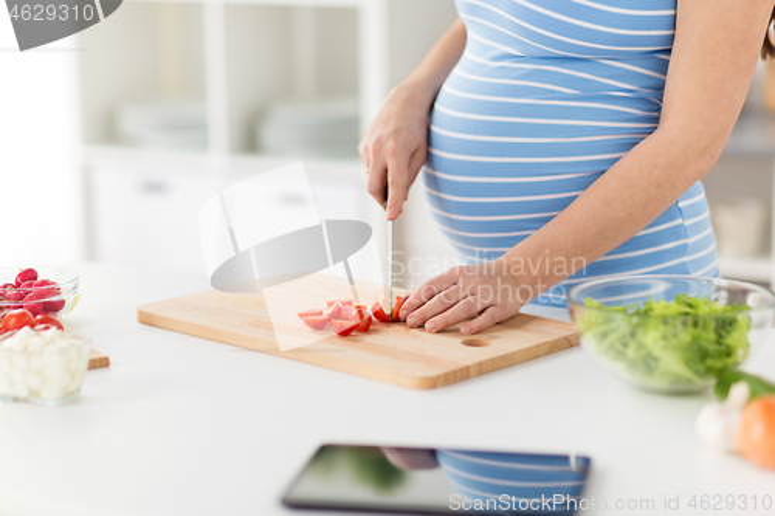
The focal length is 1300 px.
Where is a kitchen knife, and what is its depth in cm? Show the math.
Pixel: (389, 254)
Opposite edges: (386, 185), (391, 316)
Size in pixels = √((391 - 386)² + (316 - 185)²) = 131 px
Physical size ≈ 14.4 cm
Depth = focal length · physical size / size in pixels = 1300 · 14.4 / 131 = 142.9 cm
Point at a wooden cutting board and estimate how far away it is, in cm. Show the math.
Pixel: (361, 349)
Opposite edges: (138, 312), (572, 346)
Size in pixels = √((572 - 138)² + (346 - 312)²) = 435 px
Physical size ≈ 43.6 cm
Depth = focal length · physical size / size in pixels = 1300 · 43.6 / 435 = 130.3 cm
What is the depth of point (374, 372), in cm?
123.3
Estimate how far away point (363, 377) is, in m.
1.242
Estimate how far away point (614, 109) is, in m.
1.478
